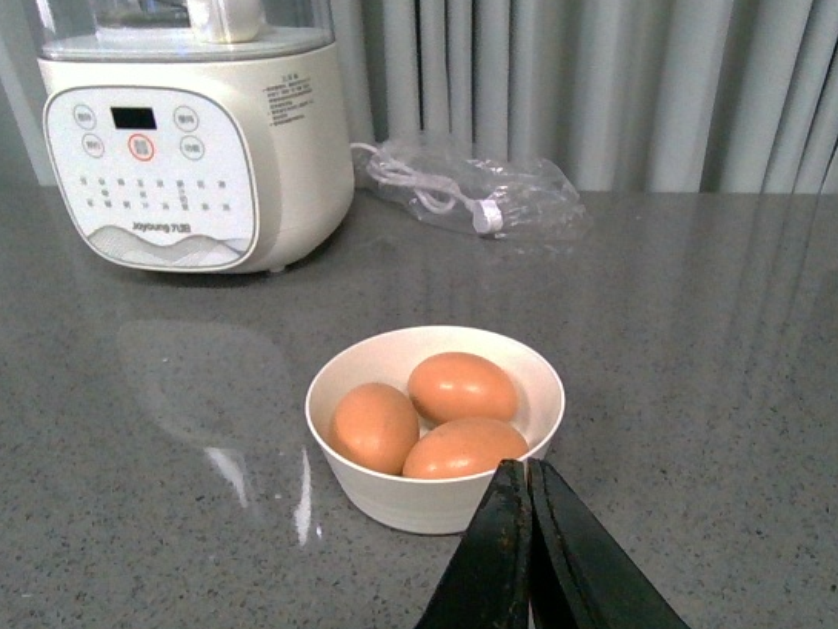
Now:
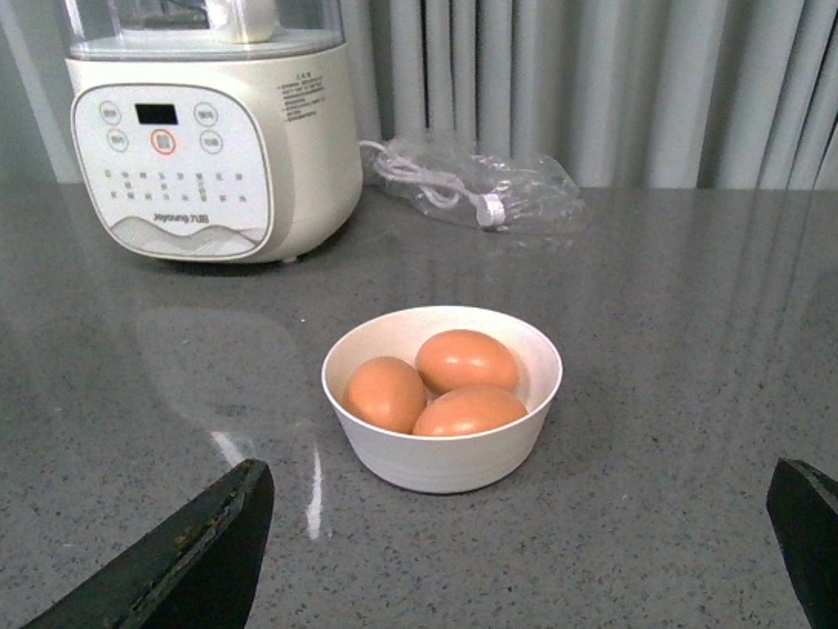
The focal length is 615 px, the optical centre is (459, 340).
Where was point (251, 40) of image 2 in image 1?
[234, 40]
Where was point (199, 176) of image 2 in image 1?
[179, 183]
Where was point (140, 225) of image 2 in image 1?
[119, 234]
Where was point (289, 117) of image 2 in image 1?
[275, 121]
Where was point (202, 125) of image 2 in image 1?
[182, 130]
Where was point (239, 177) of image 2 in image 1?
[222, 185]
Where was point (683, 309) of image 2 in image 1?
[689, 324]
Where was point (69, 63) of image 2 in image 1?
[42, 64]
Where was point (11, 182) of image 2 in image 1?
out of view
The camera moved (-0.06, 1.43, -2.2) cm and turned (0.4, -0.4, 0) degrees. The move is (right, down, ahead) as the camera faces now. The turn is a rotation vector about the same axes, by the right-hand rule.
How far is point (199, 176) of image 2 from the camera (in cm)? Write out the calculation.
In image 1: (179, 183)
Lens distortion: small
Without the rotation = (179, 183) rotated by (-0.4, 0.4, 0) degrees = (185, 188)
Disparity in x = 185 - 199 = -14 px
Pixels from centre = 185 - 459 = -274 px
Depth = (focal length * move right - pixels from centre * move ahead) / disparity = (615 * (-0.06) - (-274) * (-2.2)) / (-14) = (-36.9 - 602.8) / (-14) = -639.7 / (-14) = 45.7 cm
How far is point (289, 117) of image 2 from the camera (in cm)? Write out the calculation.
In image 1: (275, 121)
Lens distortion: small
Without the rotation = (275, 121) rotated by (-0.4, 0.4, 0) degrees = (280, 126)
Disparity in x = 280 - 289 = -9 px, too small to triangulate
Depth ≈ 45.1 cm
